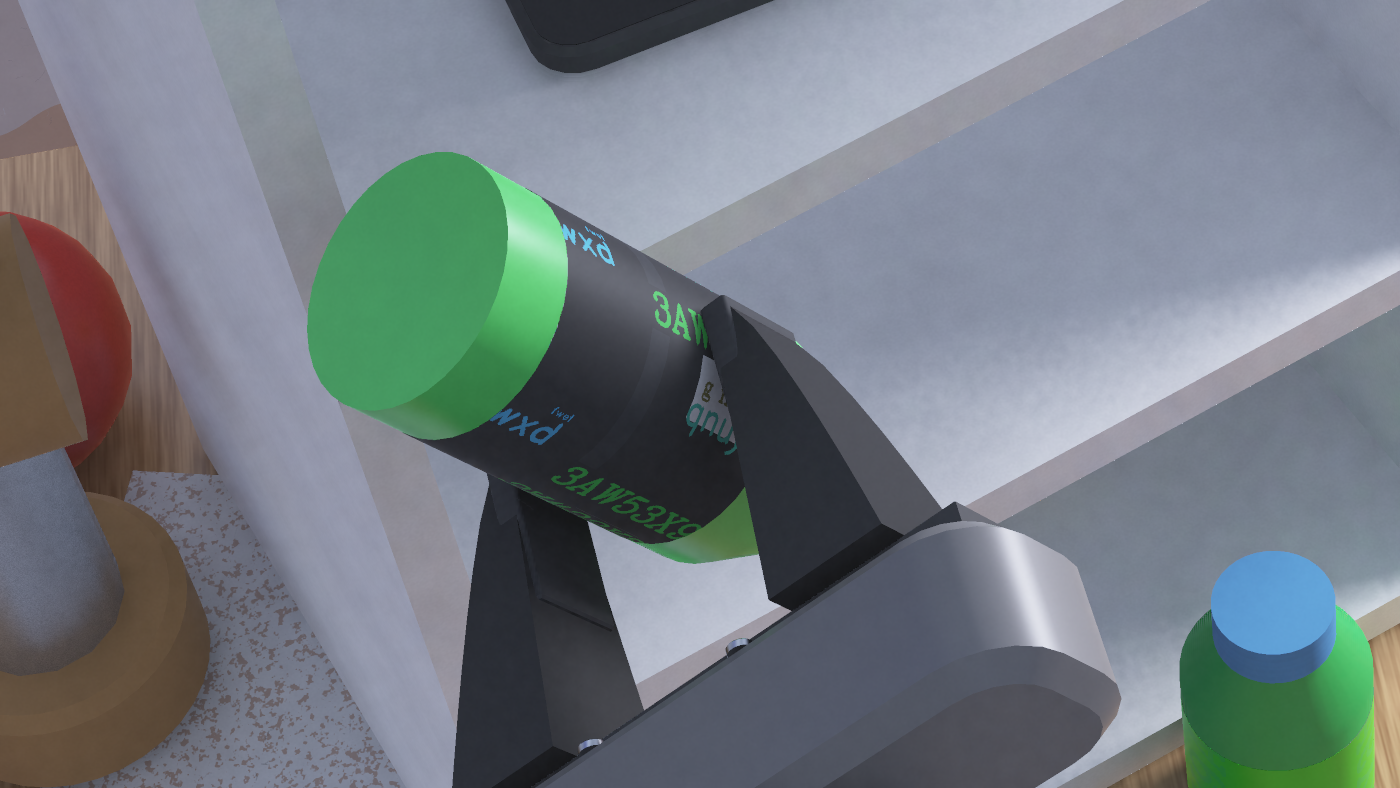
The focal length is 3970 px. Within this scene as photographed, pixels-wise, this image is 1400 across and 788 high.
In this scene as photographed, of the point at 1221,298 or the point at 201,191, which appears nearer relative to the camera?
the point at 201,191

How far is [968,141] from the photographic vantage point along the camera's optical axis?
3.225ft

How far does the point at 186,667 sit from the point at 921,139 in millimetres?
355

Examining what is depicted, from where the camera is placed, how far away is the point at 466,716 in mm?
698

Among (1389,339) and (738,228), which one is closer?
(738,228)

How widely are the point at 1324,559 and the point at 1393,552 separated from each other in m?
0.018

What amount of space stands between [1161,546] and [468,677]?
40.6cm

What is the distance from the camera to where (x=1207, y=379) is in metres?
0.932

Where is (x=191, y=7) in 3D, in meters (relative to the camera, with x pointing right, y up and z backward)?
(-0.089, 0.068, -0.693)

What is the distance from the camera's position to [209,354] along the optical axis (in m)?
0.988

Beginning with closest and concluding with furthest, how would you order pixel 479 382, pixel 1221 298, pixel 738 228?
pixel 479 382
pixel 738 228
pixel 1221 298

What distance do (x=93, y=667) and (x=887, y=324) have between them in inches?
10.12

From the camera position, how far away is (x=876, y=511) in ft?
2.134

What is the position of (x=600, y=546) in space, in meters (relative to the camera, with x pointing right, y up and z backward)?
(-0.023, -0.036, -0.926)

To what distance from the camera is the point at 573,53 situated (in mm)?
819

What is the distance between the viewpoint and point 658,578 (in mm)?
918

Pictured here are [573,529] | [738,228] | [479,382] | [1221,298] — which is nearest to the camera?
[479,382]

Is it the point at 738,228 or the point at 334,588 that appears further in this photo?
the point at 334,588

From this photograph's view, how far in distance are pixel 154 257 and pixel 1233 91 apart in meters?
0.273

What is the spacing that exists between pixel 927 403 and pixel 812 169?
0.476ft

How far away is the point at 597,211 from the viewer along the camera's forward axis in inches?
31.59

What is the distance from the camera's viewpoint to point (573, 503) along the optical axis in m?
0.703

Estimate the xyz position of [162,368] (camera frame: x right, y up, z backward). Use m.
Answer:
(-0.159, 0.008, -1.177)
